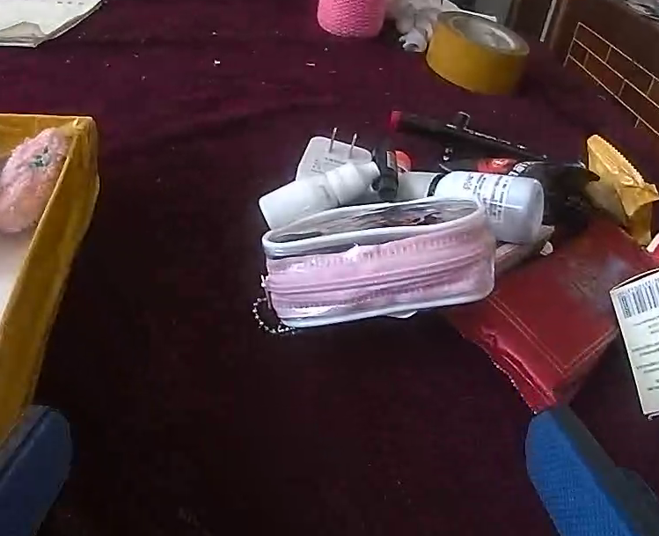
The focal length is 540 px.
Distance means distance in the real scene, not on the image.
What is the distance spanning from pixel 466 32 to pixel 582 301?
15.17 inches

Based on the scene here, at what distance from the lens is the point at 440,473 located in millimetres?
194

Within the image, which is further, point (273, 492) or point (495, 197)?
point (495, 197)

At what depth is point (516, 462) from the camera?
0.664 ft

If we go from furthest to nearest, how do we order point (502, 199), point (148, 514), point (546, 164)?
point (546, 164)
point (502, 199)
point (148, 514)

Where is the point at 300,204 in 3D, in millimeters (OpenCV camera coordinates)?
(-15, -32, 272)

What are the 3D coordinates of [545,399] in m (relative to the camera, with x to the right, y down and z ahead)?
(0.095, 0.057, 0.219)

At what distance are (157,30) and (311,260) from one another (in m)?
0.402

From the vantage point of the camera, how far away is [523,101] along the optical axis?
52.3 cm

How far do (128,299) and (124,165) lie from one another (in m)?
0.114

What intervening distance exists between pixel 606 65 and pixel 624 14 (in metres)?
0.142

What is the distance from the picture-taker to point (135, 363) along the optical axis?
205 millimetres

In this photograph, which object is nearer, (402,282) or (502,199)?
(402,282)

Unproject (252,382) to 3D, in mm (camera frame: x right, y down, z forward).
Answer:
(-31, 46, 211)

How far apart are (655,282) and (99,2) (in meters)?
0.610

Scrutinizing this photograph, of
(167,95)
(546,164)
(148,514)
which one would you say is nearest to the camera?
(148,514)

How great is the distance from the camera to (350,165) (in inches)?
11.04

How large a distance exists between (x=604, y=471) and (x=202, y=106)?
0.363m

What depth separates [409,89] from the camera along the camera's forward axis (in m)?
0.481

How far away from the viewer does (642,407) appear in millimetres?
235

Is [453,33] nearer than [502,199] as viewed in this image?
No

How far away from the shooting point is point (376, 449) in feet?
0.648

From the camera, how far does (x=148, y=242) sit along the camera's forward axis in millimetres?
260
